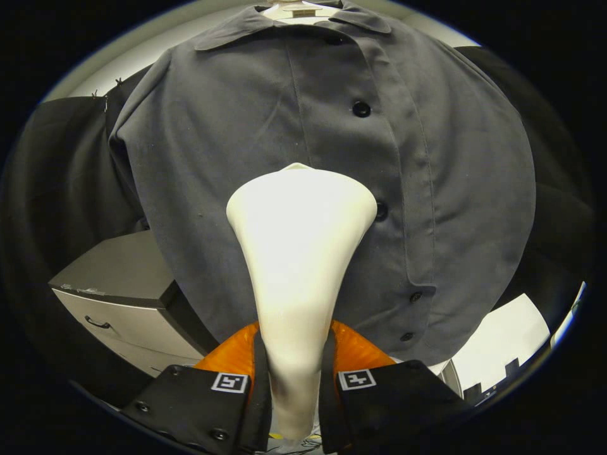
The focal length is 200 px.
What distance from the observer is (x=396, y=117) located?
13.3 cm

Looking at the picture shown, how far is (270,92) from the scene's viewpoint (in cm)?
13.3

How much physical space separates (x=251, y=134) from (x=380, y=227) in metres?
0.14

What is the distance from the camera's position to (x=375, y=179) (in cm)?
14.9

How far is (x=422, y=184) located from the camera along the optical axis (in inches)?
5.99

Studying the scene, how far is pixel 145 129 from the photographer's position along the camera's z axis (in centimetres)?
12.0

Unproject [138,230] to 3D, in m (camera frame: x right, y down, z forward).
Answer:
(-0.912, 0.019, 0.856)

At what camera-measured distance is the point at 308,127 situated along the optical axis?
0.460 ft

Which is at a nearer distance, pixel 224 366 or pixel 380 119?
pixel 224 366

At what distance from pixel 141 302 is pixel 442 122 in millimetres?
416

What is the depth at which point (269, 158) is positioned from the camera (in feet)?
0.48

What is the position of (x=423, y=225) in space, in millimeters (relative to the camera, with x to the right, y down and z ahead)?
(109, -2, 161)

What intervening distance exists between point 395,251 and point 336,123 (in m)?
0.13

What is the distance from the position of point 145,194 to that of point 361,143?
0.18 meters

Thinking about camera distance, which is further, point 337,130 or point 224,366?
point 337,130

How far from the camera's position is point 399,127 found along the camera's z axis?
136mm

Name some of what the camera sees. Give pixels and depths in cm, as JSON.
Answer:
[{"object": "shirt", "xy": [238, 157], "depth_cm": 14.4}]
